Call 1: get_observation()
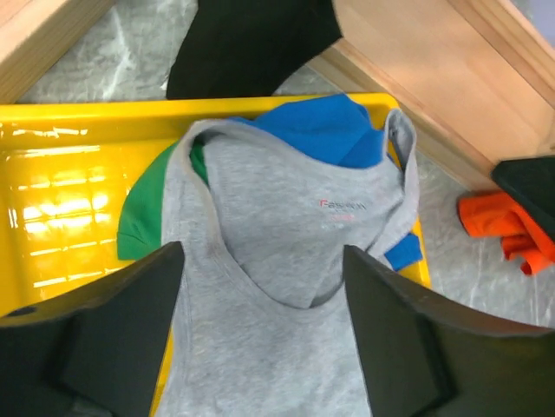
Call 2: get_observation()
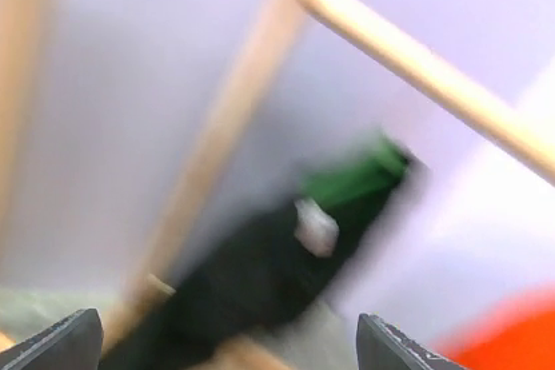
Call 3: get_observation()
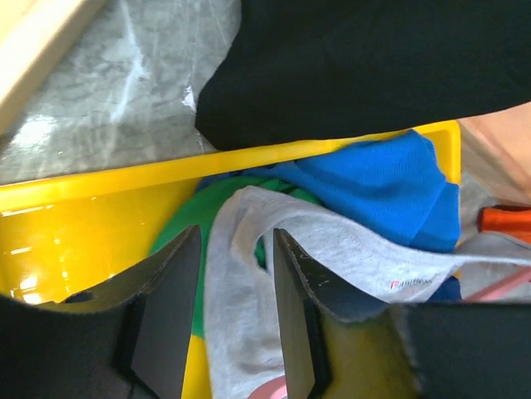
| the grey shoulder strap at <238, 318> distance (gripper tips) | 87 millimetres. |
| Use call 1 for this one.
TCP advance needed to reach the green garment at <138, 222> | 79 millimetres. |
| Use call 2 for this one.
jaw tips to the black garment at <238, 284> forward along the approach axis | 184 millimetres. |
